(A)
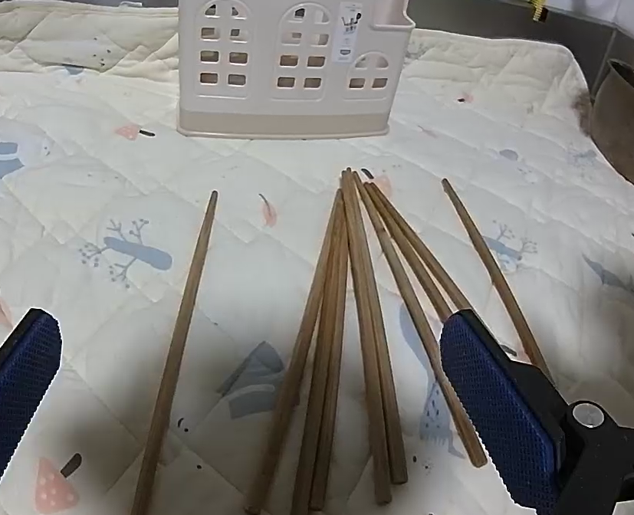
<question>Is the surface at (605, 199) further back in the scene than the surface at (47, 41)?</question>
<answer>yes</answer>
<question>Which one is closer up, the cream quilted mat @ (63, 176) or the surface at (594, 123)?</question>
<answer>The cream quilted mat @ (63, 176) is the nearer one.</answer>
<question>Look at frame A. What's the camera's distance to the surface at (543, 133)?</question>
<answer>Its depth is about 0.488 meters.</answer>
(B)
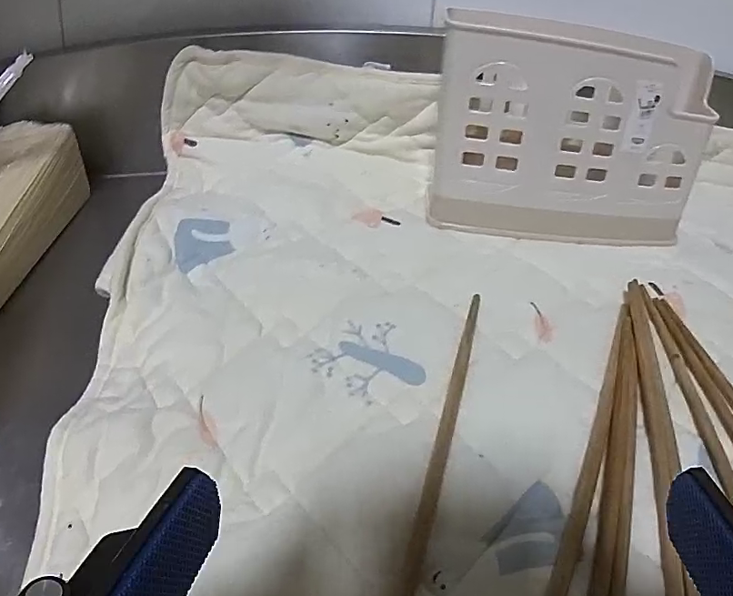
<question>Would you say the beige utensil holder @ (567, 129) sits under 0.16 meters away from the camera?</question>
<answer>no</answer>
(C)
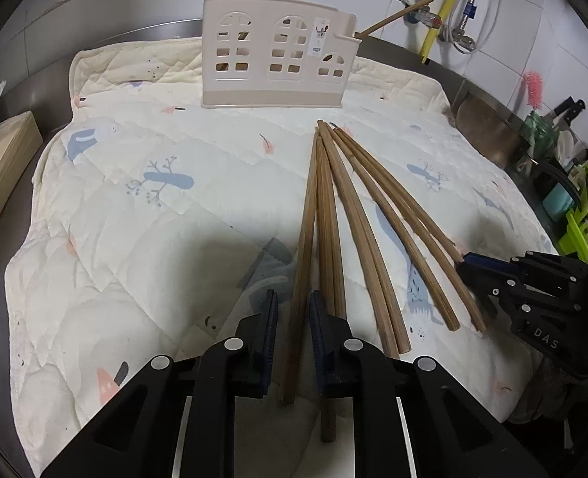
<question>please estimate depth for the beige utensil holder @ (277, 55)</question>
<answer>It's 0.212 meters away.</answer>
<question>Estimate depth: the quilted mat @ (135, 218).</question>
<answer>Maybe 0.141 meters.</answer>
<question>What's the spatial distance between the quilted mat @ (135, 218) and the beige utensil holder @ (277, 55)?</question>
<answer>They're about 0.224 meters apart.</answer>
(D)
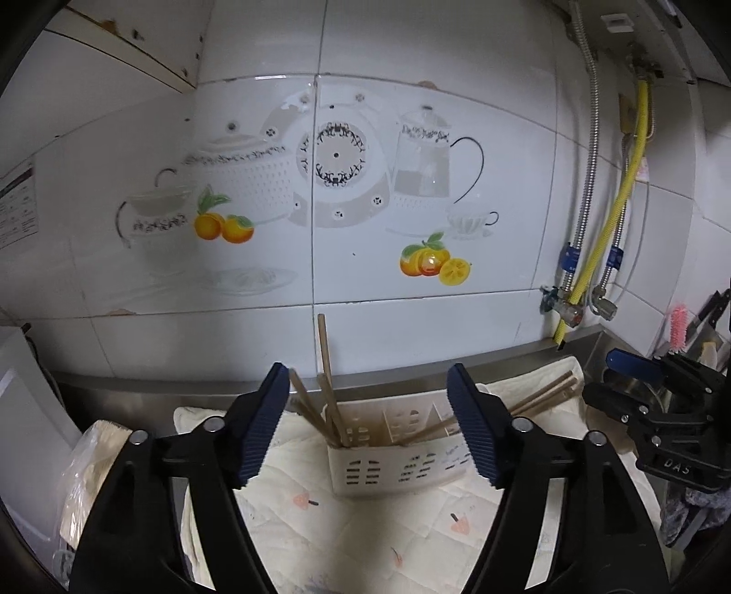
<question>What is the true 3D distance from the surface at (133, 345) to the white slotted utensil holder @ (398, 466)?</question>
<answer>Best guess: 0.367 meters.</answer>
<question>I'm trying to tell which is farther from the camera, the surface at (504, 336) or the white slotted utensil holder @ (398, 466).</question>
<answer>The surface at (504, 336) is more distant.</answer>
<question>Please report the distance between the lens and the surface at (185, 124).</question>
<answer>Looks like 0.196 meters.</answer>
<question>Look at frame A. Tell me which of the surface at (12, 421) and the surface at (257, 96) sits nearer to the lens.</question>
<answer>Looks like the surface at (12, 421).</answer>
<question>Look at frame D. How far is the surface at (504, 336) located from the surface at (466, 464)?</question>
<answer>Around 0.216 meters.</answer>
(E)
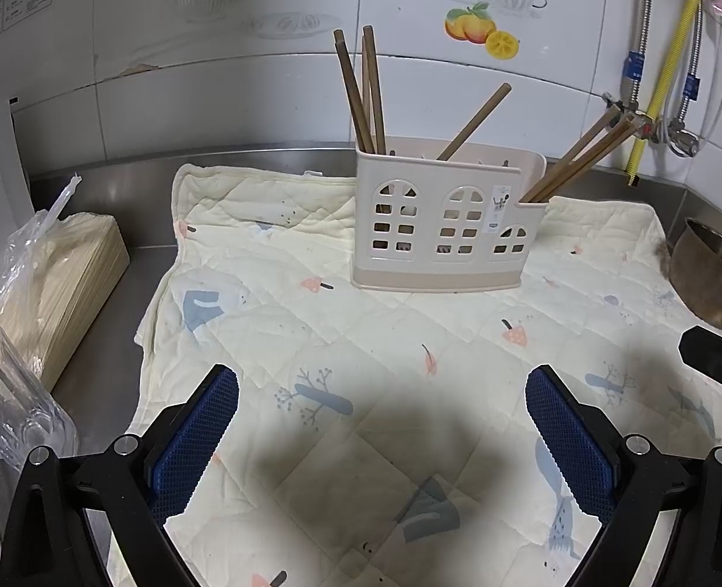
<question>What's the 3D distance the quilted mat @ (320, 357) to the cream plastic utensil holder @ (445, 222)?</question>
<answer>That's roughly 0.163 meters.</answer>
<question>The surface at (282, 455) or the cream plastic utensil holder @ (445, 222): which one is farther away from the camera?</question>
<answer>The more distant is the cream plastic utensil holder @ (445, 222).</answer>
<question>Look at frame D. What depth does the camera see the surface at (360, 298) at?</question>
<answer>Close to 0.329 meters.</answer>
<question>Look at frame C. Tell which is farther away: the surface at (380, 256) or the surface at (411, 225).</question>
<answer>I'd go with the surface at (411, 225).</answer>
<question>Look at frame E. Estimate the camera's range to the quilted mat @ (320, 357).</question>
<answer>It's about 0.297 meters away.</answer>
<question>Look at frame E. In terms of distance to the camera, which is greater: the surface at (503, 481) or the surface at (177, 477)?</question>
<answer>The surface at (503, 481) is farther.</answer>
